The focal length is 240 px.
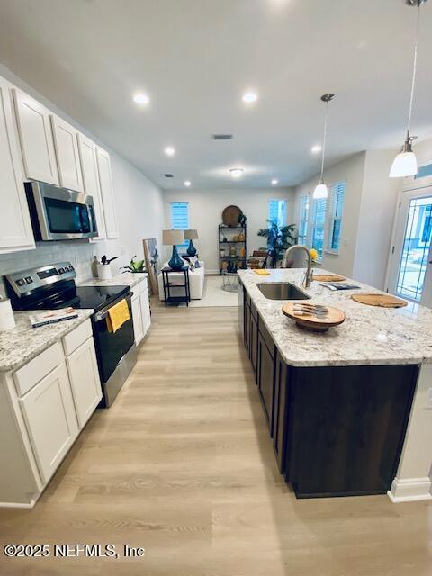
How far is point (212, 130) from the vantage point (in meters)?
3.22

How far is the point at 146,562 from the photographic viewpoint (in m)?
1.10

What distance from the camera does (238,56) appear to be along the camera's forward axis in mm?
1836

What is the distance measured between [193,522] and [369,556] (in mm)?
846

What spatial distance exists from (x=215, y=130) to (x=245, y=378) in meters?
3.20

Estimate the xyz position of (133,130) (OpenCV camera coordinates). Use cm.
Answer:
(-109, -209, 312)

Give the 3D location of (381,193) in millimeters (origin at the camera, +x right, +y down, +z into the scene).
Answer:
(2960, -1702, 4215)

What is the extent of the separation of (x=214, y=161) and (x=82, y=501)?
5109 millimetres

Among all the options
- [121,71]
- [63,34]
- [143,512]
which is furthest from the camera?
[121,71]

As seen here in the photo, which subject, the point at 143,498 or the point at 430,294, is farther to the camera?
the point at 430,294

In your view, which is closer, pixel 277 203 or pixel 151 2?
pixel 151 2

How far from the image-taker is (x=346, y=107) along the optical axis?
2.67 meters

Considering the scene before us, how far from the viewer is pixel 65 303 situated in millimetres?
1955

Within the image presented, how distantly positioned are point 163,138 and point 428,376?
12.9ft

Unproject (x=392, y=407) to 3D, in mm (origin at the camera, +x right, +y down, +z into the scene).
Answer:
(889, 600, 1183)

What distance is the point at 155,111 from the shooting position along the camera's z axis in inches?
104

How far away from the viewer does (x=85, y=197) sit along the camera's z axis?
7.53 ft

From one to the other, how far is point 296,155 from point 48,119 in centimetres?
398

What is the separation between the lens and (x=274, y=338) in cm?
130

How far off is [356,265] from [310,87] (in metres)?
3.24

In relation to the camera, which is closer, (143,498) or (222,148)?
(143,498)

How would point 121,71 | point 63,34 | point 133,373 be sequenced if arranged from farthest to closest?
1. point 133,373
2. point 121,71
3. point 63,34

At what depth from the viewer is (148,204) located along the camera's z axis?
5.93 metres
